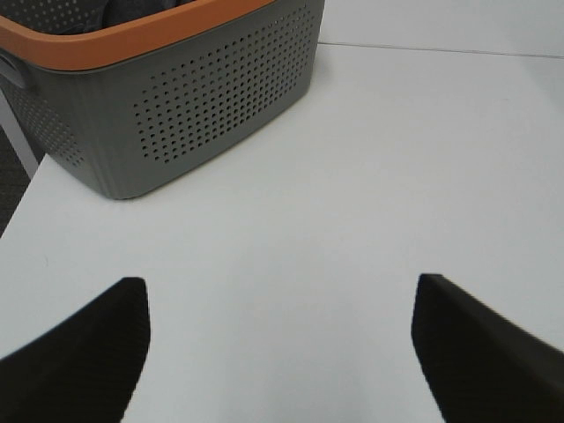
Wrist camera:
The orange-rimmed grey basket seen at 221,98 is positioned to the gripper's left.
The orange-rimmed grey basket seen at 221,98 lies ahead of the gripper tips, along the gripper axis, by 14 in.
